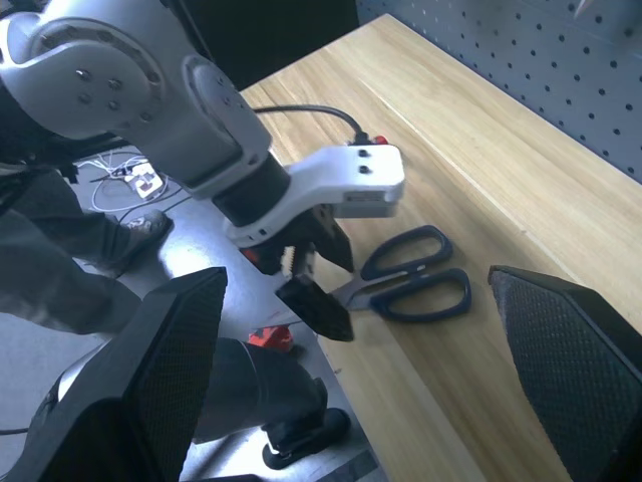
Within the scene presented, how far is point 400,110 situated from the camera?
0.430m

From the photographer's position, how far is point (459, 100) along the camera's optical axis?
414mm

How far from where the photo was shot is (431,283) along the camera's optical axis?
0.320 metres

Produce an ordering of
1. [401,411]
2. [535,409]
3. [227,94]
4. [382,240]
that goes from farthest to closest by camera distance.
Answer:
1. [382,240]
2. [401,411]
3. [227,94]
4. [535,409]

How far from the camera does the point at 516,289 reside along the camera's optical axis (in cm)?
9.1

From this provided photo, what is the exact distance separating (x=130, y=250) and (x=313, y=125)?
3.631 feet

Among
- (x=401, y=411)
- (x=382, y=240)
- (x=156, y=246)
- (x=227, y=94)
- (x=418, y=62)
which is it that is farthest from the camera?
(x=156, y=246)

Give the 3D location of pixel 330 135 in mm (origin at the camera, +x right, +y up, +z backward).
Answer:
(16, 116, -440)

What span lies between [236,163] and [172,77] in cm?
5.3

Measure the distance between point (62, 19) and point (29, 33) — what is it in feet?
0.049

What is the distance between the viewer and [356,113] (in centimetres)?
44.7

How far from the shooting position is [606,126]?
0.329 m

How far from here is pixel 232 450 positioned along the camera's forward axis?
2.976ft

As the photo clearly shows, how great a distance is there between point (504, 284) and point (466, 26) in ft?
1.459

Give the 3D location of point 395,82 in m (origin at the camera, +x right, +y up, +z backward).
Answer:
(0.092, 0.181, -0.455)

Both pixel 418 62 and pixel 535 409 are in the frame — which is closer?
pixel 535 409

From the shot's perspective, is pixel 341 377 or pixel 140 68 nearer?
pixel 140 68

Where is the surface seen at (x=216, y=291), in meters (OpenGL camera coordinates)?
(-0.024, -0.012, -0.094)

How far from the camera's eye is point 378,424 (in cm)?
27.8

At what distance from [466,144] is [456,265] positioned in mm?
133

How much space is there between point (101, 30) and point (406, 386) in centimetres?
27.5

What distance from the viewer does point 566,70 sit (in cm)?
35.9

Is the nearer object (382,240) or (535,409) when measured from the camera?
(535,409)
